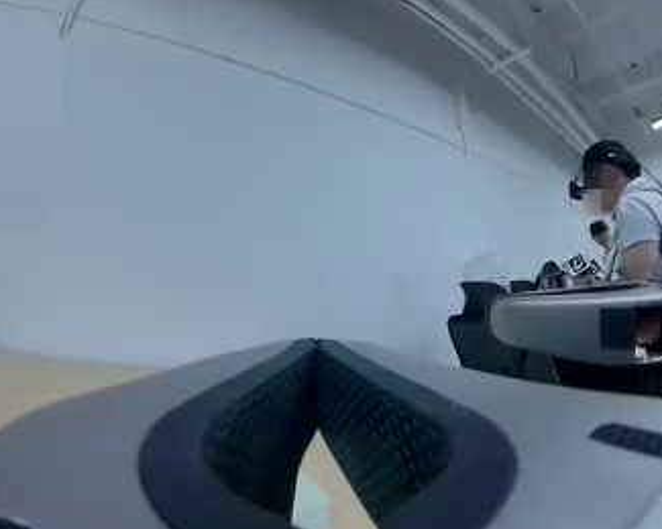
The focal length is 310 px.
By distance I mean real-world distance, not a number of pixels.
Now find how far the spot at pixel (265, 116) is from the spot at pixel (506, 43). Approximately 187 cm.
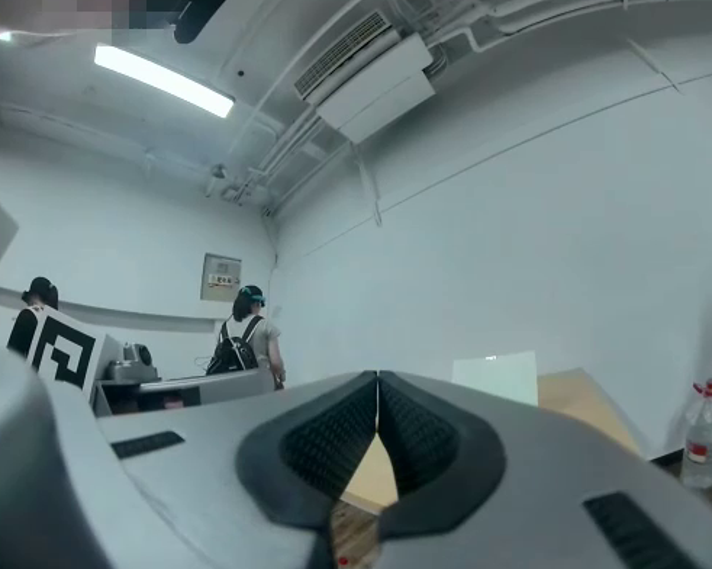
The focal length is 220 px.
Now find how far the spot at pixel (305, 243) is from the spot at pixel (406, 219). Approximately 137 cm.
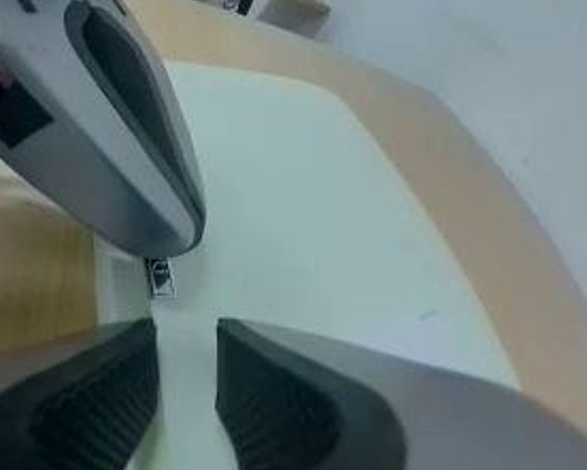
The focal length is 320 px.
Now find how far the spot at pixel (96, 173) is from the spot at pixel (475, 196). Approximately 65 cm.
